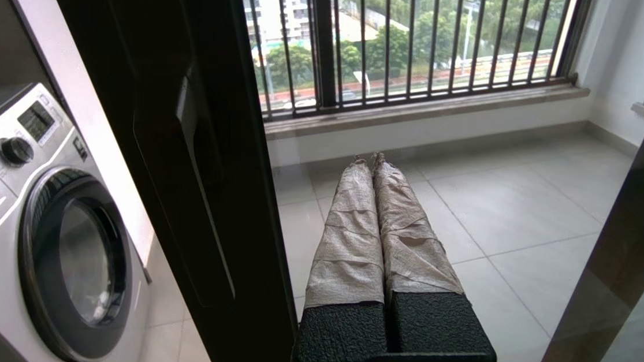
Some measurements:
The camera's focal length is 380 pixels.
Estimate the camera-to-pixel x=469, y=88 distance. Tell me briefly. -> The z-distance from the camera to pixel x=469, y=88 is 2.64 m.
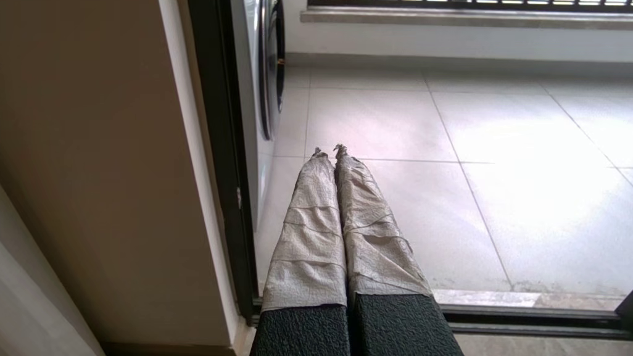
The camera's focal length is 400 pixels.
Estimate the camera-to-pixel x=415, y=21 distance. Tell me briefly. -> The z-distance from the camera to pixel x=415, y=21 is 2.42 m.
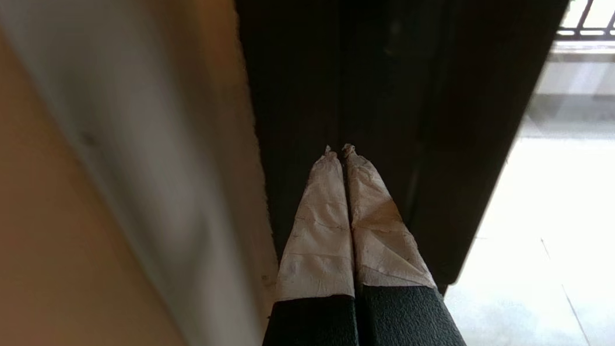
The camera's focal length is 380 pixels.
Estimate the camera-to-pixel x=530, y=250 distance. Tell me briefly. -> The z-distance from the camera to pixel x=530, y=250 is 1.41 m.
